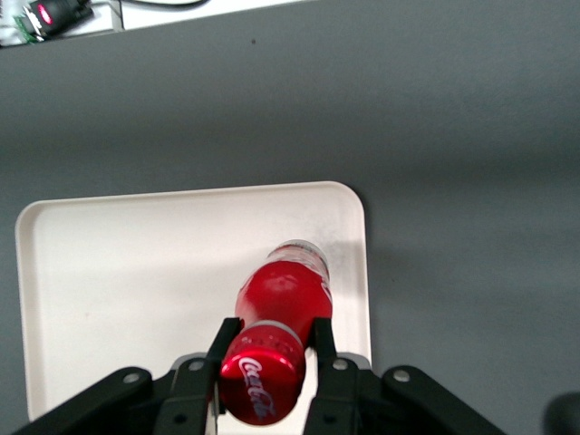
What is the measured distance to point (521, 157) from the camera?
31.9 centimetres

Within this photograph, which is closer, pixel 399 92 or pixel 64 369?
pixel 399 92

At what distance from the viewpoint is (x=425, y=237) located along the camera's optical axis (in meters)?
0.333

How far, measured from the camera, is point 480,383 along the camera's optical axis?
0.331m

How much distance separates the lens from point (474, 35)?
321 mm

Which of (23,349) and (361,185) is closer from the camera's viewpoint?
(361,185)

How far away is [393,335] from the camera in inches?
13.38

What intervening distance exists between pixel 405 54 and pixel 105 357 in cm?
44.2

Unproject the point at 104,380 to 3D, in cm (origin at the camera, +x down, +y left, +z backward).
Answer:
(4.9, 5.7, -10.3)

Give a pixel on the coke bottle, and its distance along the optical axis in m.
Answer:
(275,341), 0.119 m

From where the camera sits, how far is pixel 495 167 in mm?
323

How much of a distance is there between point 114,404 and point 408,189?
29.7 cm

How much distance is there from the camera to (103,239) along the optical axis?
1.231 feet

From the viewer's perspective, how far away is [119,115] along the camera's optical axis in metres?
0.368

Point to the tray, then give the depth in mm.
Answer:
(136, 272), 371 mm

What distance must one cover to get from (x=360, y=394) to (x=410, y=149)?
277 mm

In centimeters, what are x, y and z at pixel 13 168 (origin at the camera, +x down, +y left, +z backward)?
(-5.6, 31.3, -38.6)

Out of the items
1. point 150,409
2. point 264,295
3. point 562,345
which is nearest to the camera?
point 150,409

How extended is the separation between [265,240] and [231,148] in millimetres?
100
